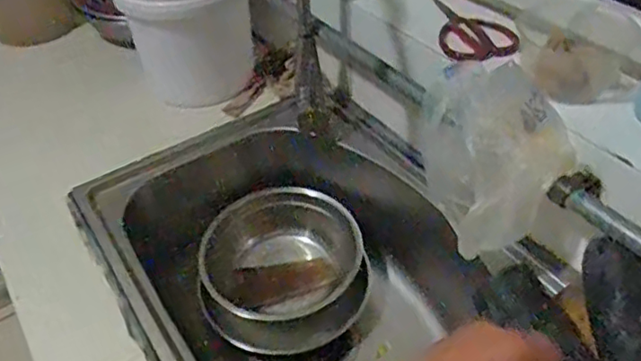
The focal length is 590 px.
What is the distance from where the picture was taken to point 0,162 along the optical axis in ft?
3.423

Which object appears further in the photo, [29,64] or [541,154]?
[29,64]

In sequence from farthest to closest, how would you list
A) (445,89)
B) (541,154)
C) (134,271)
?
(134,271)
(445,89)
(541,154)

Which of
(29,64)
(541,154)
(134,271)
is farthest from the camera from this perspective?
(29,64)

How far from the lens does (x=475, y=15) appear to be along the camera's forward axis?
733 millimetres

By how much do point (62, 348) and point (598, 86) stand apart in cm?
74.0

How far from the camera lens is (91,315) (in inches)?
31.77

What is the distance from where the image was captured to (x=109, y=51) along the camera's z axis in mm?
1014

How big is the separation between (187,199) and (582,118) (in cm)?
55.4

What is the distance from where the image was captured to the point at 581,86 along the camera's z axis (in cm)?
58.6

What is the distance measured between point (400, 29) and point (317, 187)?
0.298m

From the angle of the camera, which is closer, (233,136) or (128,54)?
(233,136)

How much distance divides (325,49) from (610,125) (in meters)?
0.410

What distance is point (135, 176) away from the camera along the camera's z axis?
2.731 ft

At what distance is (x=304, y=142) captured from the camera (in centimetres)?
89.9

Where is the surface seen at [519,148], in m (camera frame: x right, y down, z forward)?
(0.196, -0.031, 0.581)

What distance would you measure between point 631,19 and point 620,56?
0.036 m

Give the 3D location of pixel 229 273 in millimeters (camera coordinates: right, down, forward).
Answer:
(-138, 140, 892)

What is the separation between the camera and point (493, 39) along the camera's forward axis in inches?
26.67

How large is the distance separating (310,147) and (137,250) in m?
0.298

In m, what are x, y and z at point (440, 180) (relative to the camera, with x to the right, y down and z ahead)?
(0.138, 0.001, 0.680)

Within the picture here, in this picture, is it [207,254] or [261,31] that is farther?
[261,31]

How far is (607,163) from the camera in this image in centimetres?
57.1
